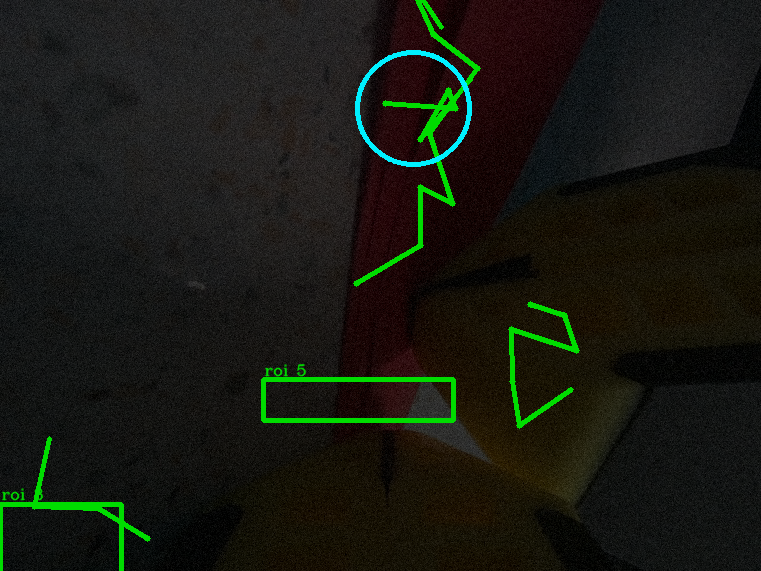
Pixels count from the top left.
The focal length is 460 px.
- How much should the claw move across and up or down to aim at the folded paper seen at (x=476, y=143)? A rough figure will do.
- 0.01 m right, 0.06 m up
